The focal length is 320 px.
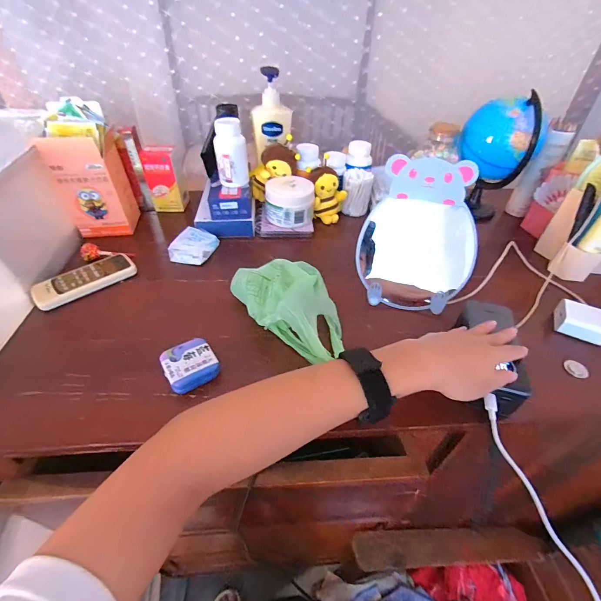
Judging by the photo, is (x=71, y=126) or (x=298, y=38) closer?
(x=71, y=126)

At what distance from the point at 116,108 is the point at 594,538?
4.351 ft

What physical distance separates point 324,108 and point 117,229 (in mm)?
490

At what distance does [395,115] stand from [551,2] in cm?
31.2

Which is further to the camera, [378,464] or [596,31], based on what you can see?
[596,31]

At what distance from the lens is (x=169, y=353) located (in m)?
0.371

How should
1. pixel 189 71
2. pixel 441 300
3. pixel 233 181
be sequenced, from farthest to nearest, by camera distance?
pixel 189 71, pixel 233 181, pixel 441 300

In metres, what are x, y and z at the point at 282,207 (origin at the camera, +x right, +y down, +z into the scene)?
(-0.031, -0.163, 0.559)

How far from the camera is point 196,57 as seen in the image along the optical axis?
24.53 inches

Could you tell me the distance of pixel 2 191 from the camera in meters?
0.414

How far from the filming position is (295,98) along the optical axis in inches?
26.28

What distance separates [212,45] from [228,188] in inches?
11.61

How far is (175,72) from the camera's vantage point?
2.086 feet

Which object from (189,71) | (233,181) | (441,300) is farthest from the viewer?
(189,71)

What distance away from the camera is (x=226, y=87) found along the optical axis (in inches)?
25.88

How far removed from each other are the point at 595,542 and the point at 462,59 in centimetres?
102.6

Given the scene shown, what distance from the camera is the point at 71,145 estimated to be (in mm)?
487

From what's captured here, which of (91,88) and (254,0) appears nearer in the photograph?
(254,0)

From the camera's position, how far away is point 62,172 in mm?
497

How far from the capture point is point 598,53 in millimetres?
683

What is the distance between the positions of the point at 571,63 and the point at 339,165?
574mm

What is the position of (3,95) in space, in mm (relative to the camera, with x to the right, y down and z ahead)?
(-606, -417, 654)

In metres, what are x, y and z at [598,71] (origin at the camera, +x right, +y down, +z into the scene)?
(0.645, -0.496, 0.694)
